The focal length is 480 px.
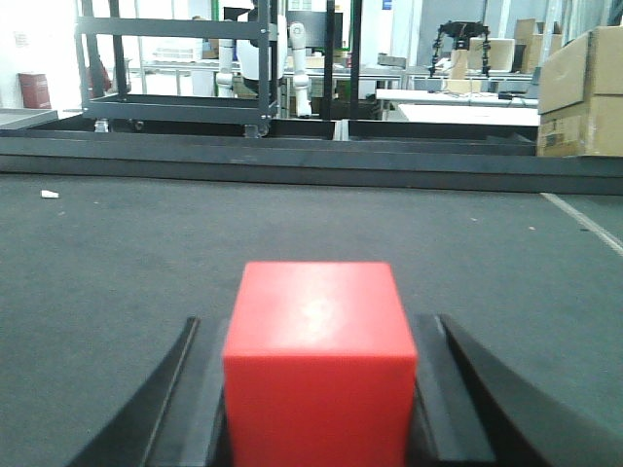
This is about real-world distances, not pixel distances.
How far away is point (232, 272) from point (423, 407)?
581 mm

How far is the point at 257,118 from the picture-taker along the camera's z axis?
1671 millimetres

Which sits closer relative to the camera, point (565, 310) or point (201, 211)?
point (565, 310)

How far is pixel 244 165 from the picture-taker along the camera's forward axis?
1.03m

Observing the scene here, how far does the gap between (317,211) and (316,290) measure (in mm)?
791

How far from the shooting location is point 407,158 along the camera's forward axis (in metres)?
1.00

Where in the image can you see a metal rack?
[176, 68]

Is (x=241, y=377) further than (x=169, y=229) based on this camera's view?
No

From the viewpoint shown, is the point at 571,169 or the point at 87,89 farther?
the point at 87,89

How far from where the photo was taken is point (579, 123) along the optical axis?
987 mm

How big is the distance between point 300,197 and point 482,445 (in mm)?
889

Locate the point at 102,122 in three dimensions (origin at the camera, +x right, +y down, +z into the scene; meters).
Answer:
(-0.735, -0.337, 1.710)

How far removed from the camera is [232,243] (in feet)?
2.47

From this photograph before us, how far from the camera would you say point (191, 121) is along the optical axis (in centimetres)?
165.9

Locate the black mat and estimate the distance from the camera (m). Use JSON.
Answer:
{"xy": [147, 253], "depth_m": 0.709}

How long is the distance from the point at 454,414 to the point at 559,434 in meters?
0.02

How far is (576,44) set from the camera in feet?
3.28

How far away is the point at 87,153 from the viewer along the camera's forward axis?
1.04 m

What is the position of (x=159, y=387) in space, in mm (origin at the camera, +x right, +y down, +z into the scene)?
(-27, 31, 87)
